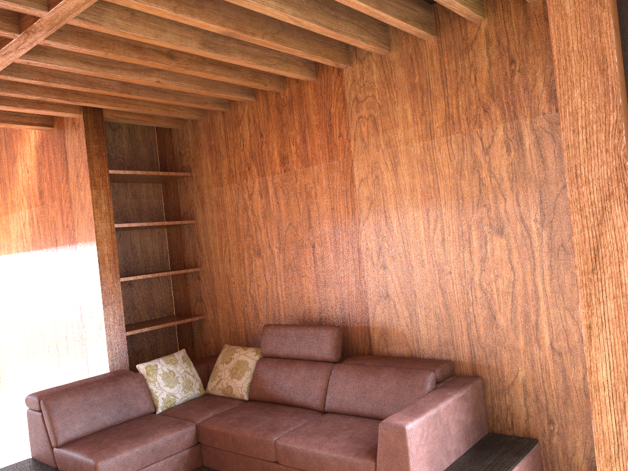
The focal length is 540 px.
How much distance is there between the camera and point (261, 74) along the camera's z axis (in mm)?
3467

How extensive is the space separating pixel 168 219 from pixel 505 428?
3.05 meters

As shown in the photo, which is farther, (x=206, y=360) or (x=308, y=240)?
(x=206, y=360)

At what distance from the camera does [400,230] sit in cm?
312

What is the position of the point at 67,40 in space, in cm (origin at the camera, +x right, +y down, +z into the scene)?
(-118, -91, 251)

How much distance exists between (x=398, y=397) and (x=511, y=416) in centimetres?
58

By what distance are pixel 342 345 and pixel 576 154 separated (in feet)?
8.68

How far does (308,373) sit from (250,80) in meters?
1.83

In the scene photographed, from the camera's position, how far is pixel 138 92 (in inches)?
134

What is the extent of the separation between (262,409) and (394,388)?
0.85 meters

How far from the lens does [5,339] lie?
478 cm

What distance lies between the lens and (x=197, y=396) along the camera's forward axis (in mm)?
3649

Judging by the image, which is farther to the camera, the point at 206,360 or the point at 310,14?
the point at 206,360

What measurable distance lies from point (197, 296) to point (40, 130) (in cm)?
169

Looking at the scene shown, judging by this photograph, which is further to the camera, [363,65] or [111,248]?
[111,248]

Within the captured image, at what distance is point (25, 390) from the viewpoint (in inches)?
180

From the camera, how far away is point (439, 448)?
2431 mm

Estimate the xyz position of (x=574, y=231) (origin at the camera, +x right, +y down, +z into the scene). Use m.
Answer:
(0.45, -0.01, 0.97)

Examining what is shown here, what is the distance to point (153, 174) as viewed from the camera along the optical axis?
405 cm

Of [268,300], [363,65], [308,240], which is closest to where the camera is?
[363,65]

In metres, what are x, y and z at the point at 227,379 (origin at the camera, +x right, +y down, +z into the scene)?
(-0.62, 0.92, 3.57)

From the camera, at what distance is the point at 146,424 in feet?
10.3

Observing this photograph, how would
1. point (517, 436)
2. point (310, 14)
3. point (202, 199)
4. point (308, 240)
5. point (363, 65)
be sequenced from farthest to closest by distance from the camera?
point (202, 199), point (308, 240), point (363, 65), point (517, 436), point (310, 14)
